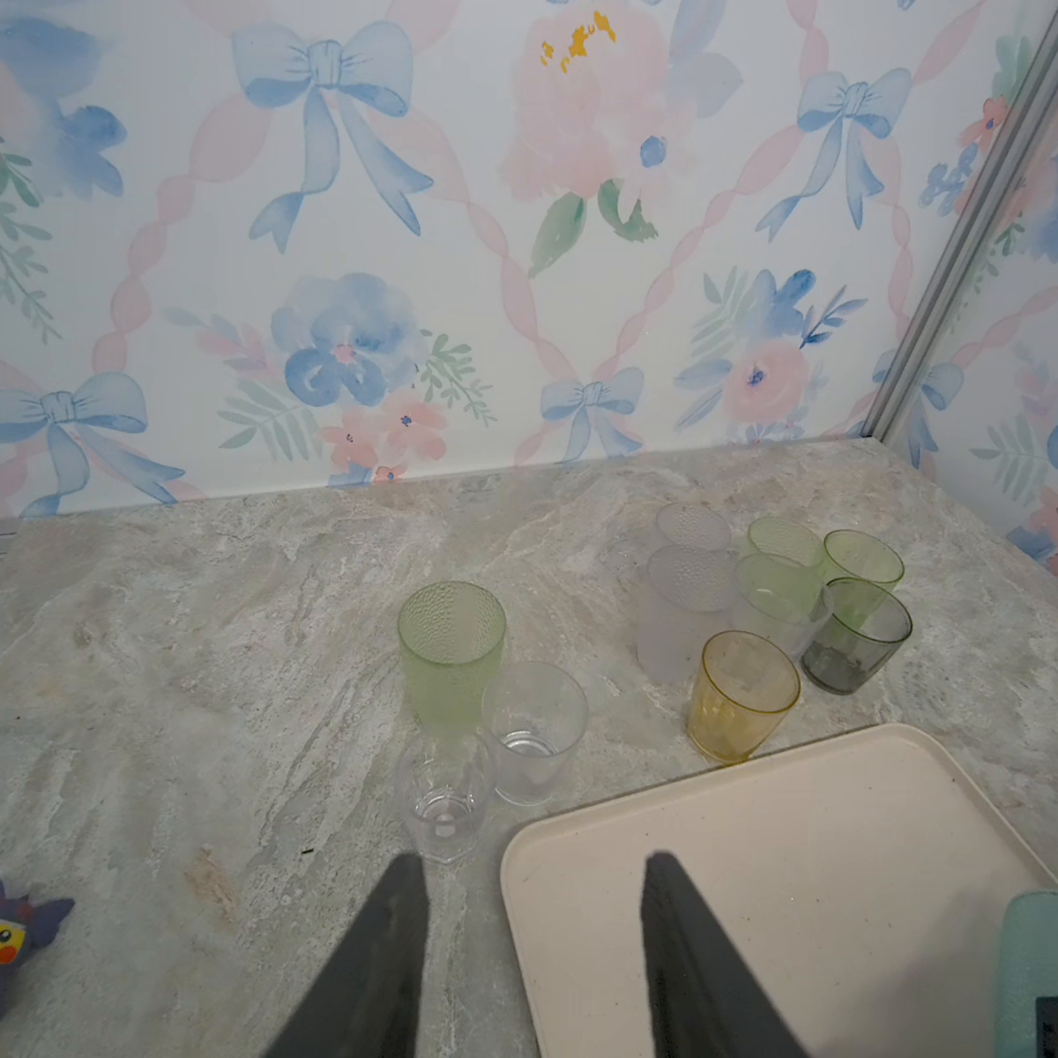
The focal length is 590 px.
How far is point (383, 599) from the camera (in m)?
0.57
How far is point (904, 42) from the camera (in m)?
0.64
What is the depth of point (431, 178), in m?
0.57
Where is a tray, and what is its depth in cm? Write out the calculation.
Location: (845, 846)
Edge pixels: (502, 890), (1026, 890)
Apparent span = 1026 − 502 = 524 px
Real span ≈ 37.3 cm
Distance from the camera = focal length × real span / apparent span = 590 × 37.3 / 524 = 42.0 cm
